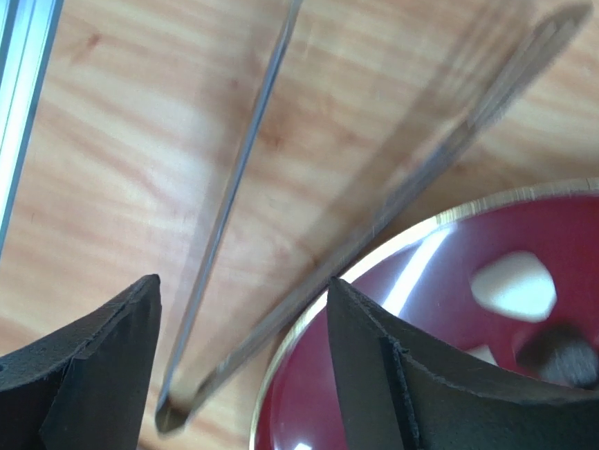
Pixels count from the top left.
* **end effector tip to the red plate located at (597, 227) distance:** 18 cm.
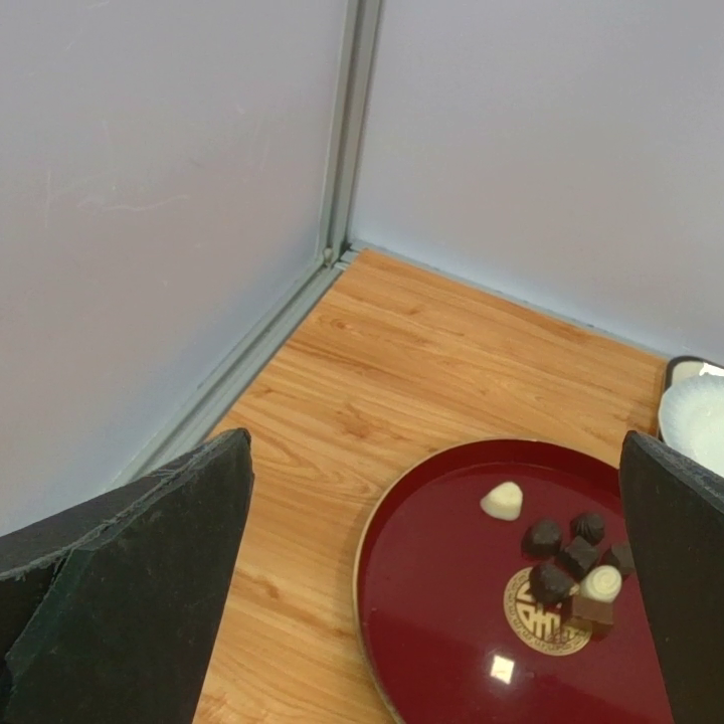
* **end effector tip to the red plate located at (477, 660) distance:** 36 cm.
